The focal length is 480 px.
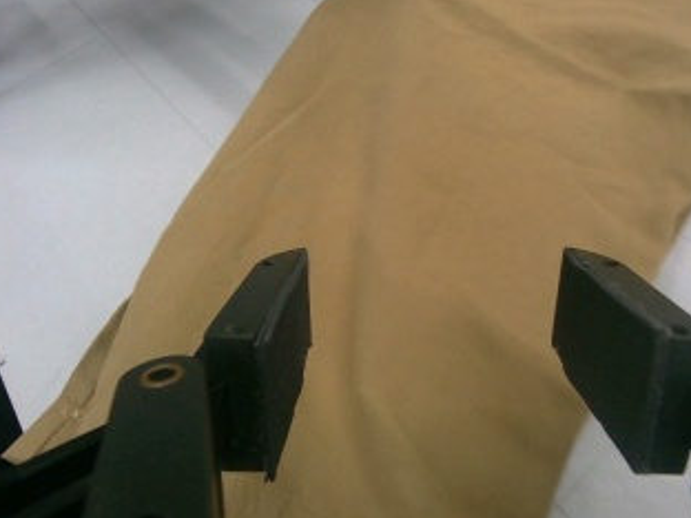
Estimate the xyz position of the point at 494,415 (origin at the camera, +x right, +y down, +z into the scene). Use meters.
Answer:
(0.045, 0.046, 0.140)

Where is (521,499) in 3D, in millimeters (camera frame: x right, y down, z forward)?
(48, 66, 128)

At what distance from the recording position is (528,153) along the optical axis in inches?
6.80

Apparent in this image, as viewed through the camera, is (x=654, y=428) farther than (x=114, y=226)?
No

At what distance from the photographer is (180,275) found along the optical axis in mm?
184

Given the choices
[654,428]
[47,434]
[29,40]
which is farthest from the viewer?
[29,40]

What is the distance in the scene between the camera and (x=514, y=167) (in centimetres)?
17.2

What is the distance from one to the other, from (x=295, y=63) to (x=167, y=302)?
0.403 feet

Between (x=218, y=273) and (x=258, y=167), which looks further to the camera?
(x=258, y=167)

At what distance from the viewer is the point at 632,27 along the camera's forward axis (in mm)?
187

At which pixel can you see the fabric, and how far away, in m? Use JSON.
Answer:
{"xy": [475, 158], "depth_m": 0.176}

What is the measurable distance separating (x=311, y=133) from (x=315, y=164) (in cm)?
1.7

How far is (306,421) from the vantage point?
0.493 ft

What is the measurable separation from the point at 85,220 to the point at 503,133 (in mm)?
174

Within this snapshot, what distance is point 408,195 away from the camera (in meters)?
0.176

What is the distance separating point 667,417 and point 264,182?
16.3 centimetres

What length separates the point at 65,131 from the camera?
24.1 centimetres

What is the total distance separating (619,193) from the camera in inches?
6.38
